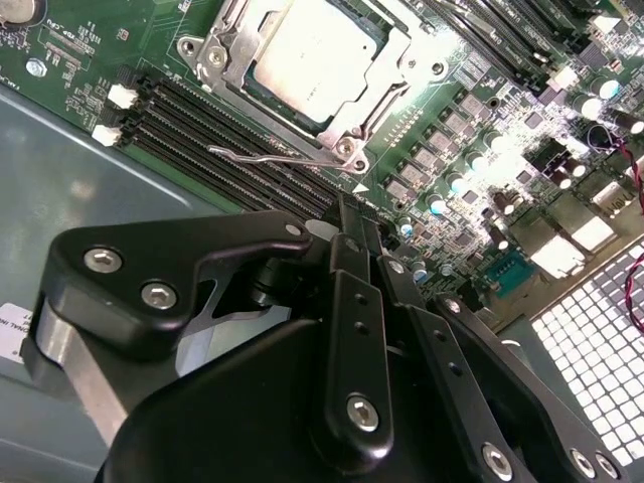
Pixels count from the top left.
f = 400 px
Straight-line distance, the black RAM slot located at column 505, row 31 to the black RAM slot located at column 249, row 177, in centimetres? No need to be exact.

13 centimetres

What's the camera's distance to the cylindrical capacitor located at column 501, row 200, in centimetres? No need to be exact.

20 centimetres

